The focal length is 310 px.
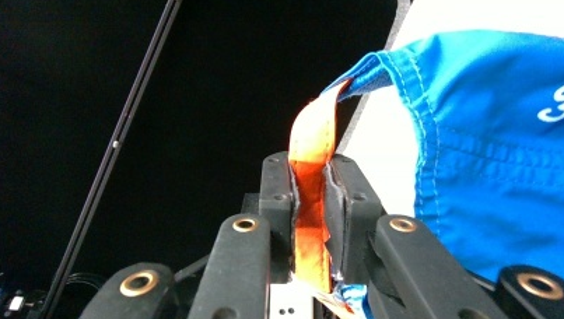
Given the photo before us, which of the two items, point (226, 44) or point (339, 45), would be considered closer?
point (226, 44)

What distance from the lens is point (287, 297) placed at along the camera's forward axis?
0.755 feet

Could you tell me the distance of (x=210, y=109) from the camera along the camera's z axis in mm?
1110

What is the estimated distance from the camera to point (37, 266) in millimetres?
1078

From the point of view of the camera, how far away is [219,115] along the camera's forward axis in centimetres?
112.7

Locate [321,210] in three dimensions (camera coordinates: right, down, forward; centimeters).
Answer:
(1.5, 2.0, 11.9)

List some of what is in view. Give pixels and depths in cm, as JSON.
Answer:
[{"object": "orange strap", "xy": [314, 137], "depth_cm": 11.1}]

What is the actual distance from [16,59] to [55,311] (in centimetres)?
89.0

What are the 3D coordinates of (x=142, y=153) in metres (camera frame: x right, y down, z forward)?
(-0.498, -0.022, 1.077)

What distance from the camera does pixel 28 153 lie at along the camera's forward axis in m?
0.967

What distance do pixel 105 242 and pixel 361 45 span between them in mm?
1250

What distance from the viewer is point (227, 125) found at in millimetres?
1147

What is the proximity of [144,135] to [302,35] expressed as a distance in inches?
26.71

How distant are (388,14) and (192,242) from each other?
1.217 metres

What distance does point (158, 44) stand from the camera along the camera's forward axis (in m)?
0.991

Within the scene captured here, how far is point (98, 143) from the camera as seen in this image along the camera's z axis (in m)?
1.019

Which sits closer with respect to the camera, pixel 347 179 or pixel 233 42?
pixel 347 179

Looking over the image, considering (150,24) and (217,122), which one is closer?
(150,24)
